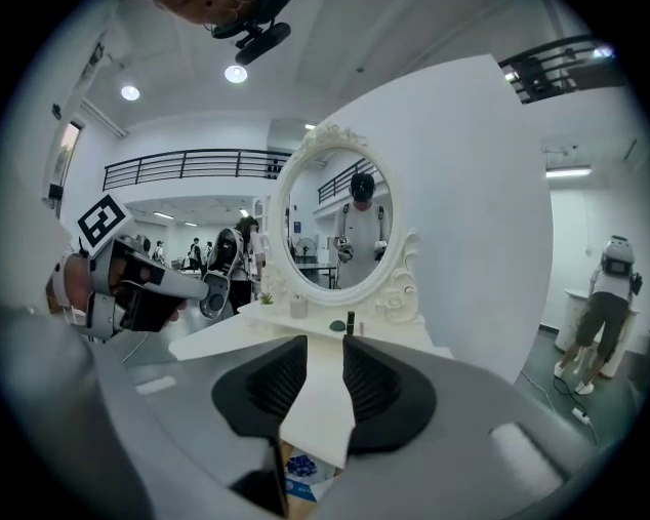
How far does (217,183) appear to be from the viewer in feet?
10.45

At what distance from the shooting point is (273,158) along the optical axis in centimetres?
354.4

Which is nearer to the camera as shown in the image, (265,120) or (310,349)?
(310,349)

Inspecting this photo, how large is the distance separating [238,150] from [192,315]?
3884mm

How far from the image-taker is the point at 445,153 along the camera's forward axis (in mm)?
506

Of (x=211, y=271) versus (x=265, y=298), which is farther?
(x=211, y=271)

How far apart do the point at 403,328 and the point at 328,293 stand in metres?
0.30

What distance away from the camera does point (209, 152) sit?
2.86m

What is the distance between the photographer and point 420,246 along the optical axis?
67.4 centimetres

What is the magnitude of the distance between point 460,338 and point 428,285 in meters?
0.28

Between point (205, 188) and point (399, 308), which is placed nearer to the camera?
point (399, 308)

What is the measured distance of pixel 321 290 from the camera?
1.993 ft

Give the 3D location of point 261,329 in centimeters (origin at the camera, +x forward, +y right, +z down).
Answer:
(58.2, -26.0, 28.8)

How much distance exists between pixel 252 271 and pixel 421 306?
1.52 m

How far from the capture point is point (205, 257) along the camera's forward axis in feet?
8.61

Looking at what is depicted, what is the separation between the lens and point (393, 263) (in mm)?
482

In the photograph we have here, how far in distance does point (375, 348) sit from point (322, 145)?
67.7cm

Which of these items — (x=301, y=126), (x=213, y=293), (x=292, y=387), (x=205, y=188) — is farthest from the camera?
(x=301, y=126)

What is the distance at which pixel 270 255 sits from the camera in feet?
2.21

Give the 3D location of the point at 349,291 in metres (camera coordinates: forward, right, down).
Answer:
(0.554, 0.088, 0.116)

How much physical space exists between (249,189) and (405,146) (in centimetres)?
383.0

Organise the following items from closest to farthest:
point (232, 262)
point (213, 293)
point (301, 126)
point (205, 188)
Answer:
point (213, 293), point (232, 262), point (205, 188), point (301, 126)

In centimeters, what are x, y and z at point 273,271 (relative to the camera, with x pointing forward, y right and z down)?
(66.9, -23.1, 5.1)
